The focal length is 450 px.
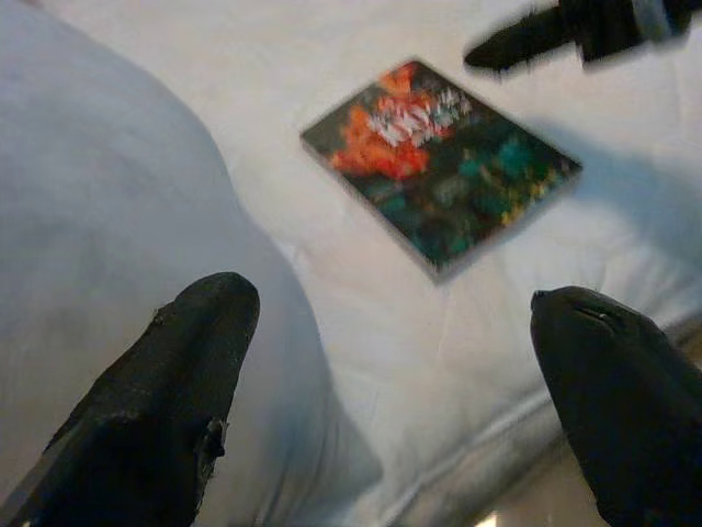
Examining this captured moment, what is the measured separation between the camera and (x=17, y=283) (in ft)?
0.439

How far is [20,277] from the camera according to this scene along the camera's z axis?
13.5cm

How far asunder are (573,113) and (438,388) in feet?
0.886

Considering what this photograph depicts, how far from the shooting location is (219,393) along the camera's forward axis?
8.0 cm

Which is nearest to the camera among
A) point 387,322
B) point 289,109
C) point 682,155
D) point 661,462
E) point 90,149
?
point 661,462

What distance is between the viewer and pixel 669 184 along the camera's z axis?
0.340 metres

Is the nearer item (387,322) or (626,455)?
(626,455)

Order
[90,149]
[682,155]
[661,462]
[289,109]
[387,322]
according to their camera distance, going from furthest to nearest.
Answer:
1. [289,109]
2. [682,155]
3. [387,322]
4. [90,149]
5. [661,462]

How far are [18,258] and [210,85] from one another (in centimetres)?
42.7

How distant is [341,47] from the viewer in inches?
19.84

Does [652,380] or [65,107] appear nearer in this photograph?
[652,380]

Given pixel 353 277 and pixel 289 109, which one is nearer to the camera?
pixel 353 277

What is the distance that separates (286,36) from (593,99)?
1.167 ft

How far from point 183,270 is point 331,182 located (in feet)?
0.748

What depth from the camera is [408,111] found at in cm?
40.4

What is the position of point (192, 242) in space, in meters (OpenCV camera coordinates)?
(-0.069, -0.010, 0.188)

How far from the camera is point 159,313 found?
8.1 centimetres

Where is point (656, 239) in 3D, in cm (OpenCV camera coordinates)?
(22.1, -1.8, 32.7)

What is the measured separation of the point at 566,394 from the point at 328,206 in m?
0.300

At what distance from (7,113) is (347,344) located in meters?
0.213

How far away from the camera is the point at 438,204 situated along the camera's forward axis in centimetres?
34.3

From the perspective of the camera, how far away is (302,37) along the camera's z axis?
533mm

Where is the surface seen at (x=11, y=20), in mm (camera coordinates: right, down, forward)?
(-197, -140, 254)
